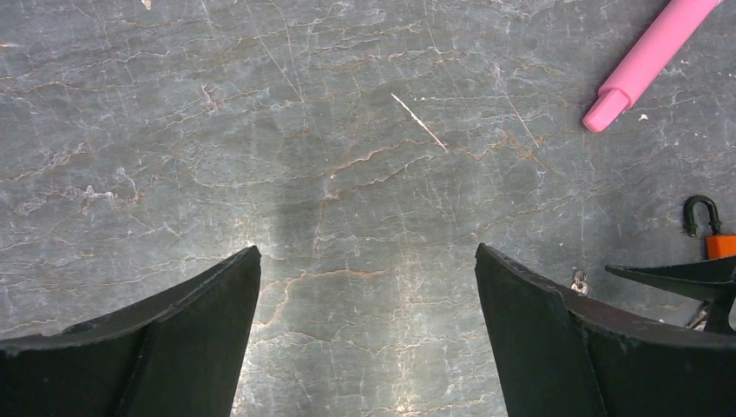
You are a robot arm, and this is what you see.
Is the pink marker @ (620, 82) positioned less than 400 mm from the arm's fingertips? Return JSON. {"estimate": true}
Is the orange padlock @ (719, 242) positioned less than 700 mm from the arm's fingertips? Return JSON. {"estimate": true}
